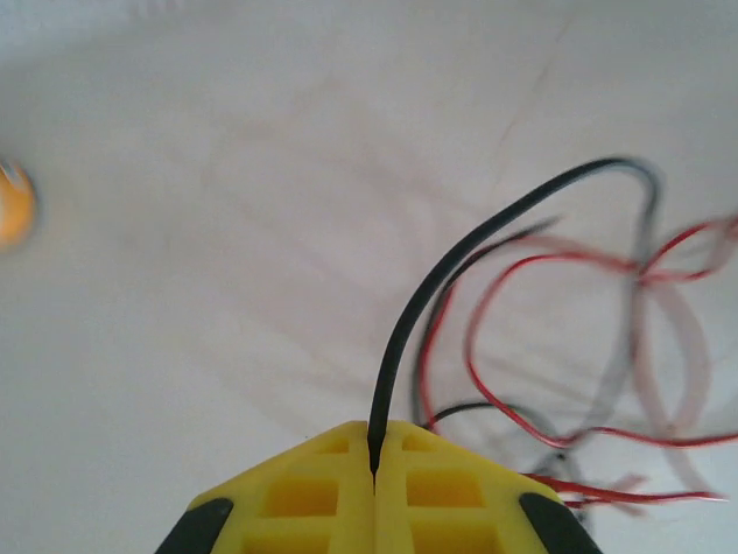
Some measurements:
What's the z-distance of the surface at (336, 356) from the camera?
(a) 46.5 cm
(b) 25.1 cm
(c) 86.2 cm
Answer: (b)
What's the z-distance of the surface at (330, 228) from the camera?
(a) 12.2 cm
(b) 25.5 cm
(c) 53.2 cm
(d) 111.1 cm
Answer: (b)
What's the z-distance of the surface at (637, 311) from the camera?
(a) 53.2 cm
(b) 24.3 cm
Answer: (b)
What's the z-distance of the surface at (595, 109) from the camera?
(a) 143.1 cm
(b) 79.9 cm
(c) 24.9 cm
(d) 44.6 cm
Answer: (c)
